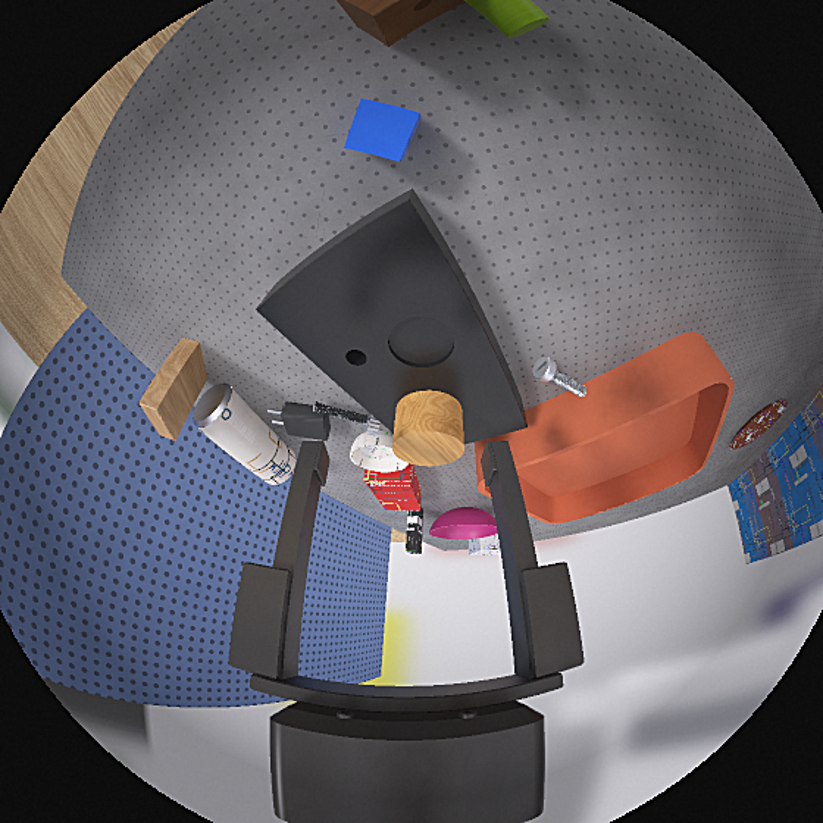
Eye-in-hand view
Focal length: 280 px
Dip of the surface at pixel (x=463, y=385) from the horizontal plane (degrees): 0
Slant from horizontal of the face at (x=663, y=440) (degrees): 0
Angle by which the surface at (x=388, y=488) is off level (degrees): 1
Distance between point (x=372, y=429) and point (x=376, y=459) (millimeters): 92
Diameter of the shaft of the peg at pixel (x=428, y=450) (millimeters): 48
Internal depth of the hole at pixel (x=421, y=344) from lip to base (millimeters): 3
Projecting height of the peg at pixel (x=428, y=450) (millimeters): 32
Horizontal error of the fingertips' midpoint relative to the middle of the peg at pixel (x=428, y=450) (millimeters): 49
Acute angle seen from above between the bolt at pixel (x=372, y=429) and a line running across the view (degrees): 22
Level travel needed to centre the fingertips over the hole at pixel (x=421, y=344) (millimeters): 18
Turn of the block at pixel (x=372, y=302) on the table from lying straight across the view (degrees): 59
